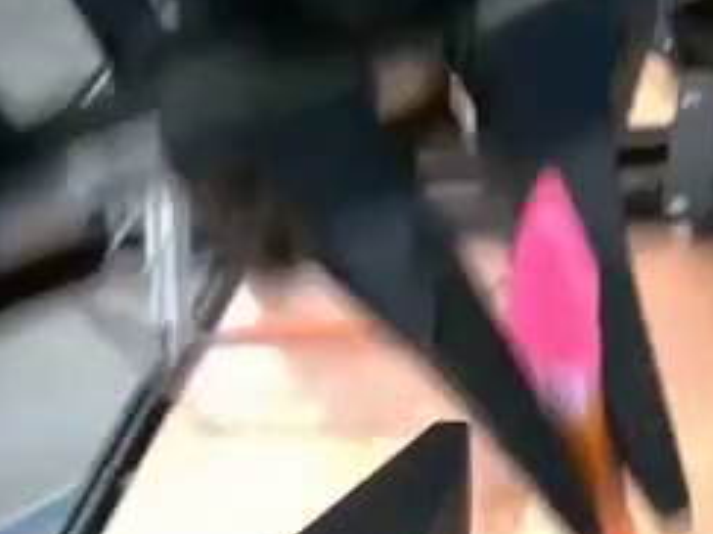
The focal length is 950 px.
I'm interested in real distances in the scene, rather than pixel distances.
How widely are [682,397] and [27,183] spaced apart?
0.37m

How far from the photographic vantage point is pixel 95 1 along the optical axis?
58.4cm

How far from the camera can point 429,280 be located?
5.39 inches

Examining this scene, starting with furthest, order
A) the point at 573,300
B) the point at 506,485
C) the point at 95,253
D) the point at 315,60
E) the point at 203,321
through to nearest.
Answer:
the point at 203,321
the point at 506,485
the point at 95,253
the point at 315,60
the point at 573,300

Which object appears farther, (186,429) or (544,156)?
(186,429)

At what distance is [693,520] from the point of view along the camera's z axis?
40.6 centimetres

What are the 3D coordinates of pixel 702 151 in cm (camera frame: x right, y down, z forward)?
(21.0, -7.1, 55.6)

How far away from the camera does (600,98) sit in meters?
0.14

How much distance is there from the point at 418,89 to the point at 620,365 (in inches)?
2.32

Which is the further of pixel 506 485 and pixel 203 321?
pixel 203 321

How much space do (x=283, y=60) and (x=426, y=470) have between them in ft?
0.26

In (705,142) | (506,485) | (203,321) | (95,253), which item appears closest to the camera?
(95,253)

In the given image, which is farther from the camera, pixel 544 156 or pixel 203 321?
pixel 203 321

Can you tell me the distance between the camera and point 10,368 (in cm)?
218.5

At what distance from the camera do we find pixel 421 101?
0.533ft

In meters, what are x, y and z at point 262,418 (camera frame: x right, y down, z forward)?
(-0.050, 0.086, 0.557)

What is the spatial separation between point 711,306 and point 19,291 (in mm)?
402

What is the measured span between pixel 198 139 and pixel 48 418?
6.474 feet

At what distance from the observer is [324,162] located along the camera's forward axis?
0.461 feet

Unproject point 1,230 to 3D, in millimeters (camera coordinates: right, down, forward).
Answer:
(-55, -6, 165)

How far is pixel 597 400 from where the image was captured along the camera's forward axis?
0.13m

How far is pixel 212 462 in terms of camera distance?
1.800 feet
